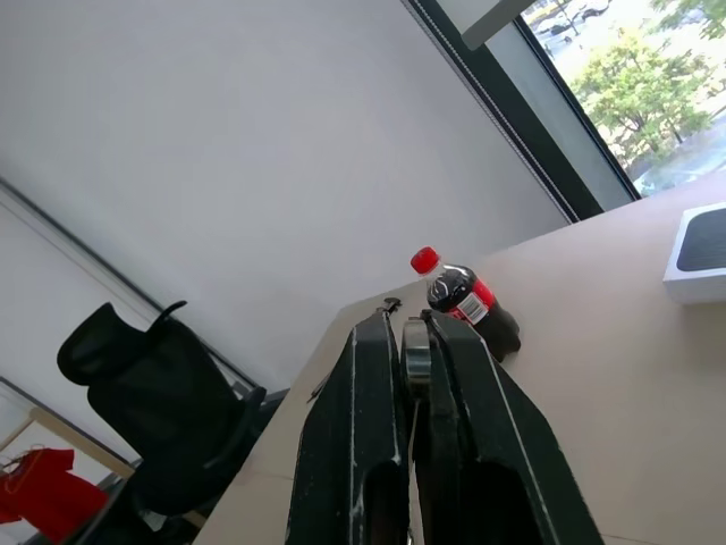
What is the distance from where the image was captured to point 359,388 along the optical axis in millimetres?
68

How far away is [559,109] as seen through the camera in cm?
98.0

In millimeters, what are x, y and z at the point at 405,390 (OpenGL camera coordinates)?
(7, -19, -72)

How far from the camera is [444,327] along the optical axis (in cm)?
8.4

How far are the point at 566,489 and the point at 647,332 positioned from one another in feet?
1.221

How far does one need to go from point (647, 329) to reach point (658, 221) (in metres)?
0.134

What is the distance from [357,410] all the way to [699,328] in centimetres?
37.2

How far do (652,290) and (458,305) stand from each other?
167 millimetres

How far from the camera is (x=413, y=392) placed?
71mm

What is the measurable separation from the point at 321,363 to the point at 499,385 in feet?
2.514

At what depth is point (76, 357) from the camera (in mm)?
1078

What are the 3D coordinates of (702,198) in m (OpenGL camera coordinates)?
(0.319, 0.070, -0.412)

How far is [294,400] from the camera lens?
0.793 meters

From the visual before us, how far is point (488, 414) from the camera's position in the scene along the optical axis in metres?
0.063

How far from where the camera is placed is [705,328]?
33.1 centimetres

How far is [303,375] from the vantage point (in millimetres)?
839

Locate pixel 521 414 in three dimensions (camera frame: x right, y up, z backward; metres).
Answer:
(0.023, -0.020, -0.064)
